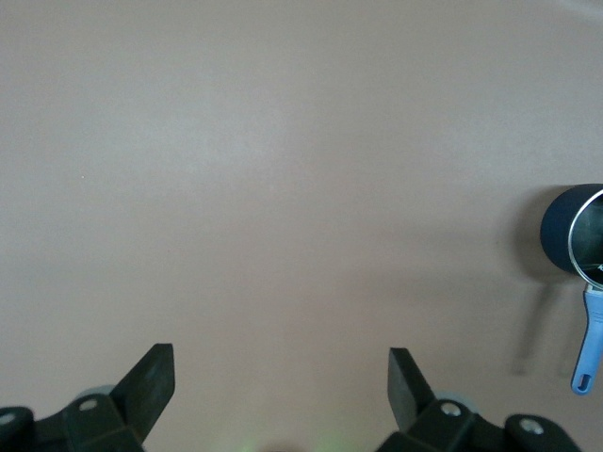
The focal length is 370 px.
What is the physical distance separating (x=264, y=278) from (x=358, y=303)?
0.180 meters

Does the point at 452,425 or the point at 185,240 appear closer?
the point at 452,425

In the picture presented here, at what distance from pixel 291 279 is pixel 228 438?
35.2 cm

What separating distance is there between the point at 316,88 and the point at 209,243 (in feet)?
1.093

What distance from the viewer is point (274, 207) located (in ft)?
2.153

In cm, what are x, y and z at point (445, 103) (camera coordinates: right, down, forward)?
(24.0, -21.7, 62.0)

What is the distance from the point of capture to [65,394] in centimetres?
72.4

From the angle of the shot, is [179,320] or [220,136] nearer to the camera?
[220,136]

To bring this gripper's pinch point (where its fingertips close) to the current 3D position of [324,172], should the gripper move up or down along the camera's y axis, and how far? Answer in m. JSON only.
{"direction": "up", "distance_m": 0.163}

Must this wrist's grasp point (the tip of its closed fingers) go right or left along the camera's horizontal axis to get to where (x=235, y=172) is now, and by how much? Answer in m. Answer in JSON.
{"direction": "left", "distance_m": 0.113}

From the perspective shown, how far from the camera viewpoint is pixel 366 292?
0.669 metres

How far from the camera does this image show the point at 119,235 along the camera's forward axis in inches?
26.65

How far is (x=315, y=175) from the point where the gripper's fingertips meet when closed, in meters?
0.508

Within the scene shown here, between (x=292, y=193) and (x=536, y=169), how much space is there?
16.76 inches

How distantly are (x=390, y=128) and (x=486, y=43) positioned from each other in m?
0.209

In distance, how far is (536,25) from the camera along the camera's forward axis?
1.963ft

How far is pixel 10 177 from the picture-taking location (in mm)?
672

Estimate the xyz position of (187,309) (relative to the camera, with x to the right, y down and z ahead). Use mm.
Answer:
(-222, 150, 689)

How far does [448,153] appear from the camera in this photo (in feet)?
2.069

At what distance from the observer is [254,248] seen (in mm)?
667

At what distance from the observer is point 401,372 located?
5.05 inches

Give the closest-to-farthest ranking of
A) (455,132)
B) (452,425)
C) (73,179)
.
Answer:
(452,425) → (455,132) → (73,179)

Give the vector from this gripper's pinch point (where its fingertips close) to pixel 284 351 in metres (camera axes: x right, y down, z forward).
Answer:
(-0.028, 0.168, 0.527)

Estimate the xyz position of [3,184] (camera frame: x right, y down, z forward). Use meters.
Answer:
(-0.561, -0.086, 0.674)

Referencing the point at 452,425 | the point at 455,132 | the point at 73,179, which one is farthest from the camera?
the point at 73,179

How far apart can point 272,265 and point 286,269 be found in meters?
0.027

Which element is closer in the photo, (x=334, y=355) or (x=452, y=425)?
(x=452, y=425)
